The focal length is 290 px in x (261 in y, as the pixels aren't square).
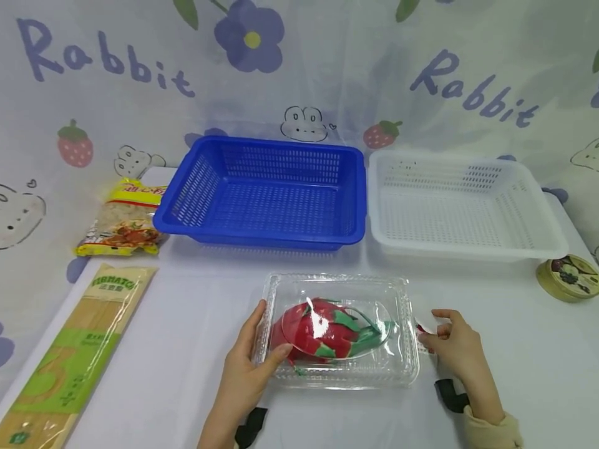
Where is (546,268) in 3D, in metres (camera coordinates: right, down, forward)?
(0.471, 0.095, 0.494)

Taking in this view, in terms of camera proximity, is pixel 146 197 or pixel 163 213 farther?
pixel 146 197

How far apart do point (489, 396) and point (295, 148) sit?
0.57m

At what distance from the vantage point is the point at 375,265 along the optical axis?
54.6 cm

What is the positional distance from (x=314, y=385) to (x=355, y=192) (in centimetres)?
35.9

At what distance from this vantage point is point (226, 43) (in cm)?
46.6

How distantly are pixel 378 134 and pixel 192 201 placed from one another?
0.39 m

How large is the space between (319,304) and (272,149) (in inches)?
14.89

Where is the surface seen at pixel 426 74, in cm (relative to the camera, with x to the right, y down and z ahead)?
(21.1, -27.7, 45.5)

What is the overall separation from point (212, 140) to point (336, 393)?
1.837ft

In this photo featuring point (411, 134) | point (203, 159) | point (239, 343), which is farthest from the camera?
point (203, 159)

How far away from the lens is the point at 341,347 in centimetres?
39.2

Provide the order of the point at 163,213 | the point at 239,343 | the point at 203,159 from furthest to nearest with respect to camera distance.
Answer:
the point at 203,159 → the point at 163,213 → the point at 239,343

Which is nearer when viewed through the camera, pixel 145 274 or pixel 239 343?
pixel 239 343

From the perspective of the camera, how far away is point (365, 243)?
0.58m

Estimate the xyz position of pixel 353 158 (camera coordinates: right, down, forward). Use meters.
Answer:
(0.113, -0.155, 0.593)

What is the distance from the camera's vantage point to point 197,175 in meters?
0.60

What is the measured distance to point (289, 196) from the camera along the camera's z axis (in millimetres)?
660

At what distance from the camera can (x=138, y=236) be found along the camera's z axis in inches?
21.56

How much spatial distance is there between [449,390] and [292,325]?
253 mm

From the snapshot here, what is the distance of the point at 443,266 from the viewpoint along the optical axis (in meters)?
0.54

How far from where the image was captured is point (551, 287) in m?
0.48

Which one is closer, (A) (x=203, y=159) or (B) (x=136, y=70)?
(B) (x=136, y=70)
